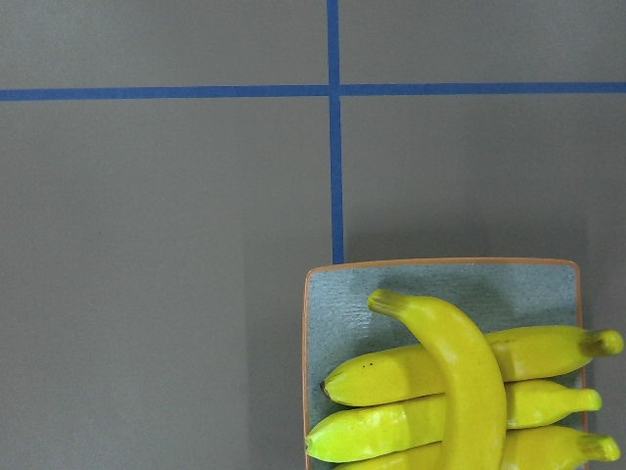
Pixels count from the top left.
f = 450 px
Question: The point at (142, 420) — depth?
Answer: About 39.0 centimeters.

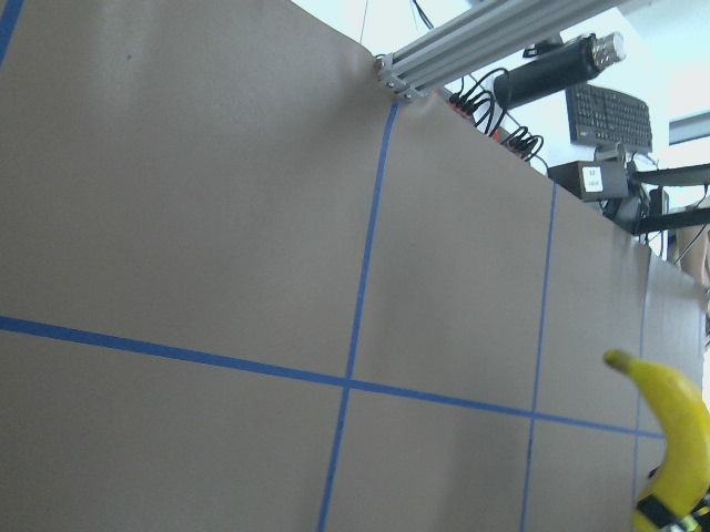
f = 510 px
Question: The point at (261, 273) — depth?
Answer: About 52.7 centimeters.

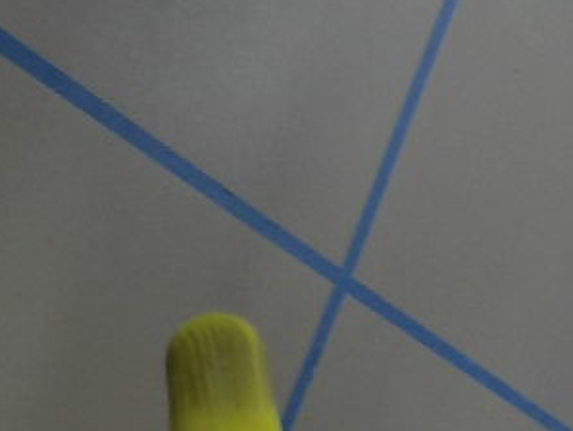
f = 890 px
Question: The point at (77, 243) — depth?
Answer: About 39.1 centimeters.

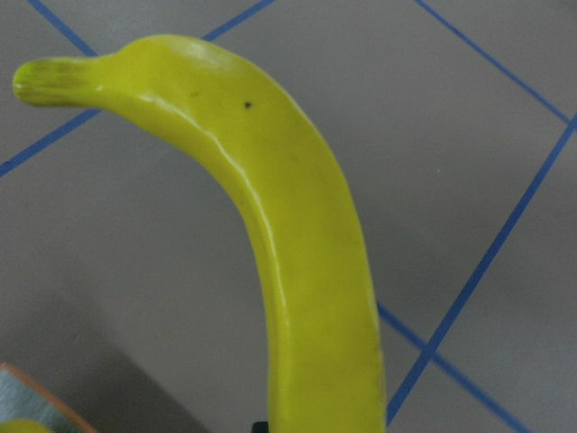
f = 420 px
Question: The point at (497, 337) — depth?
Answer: About 39.8 centimeters.

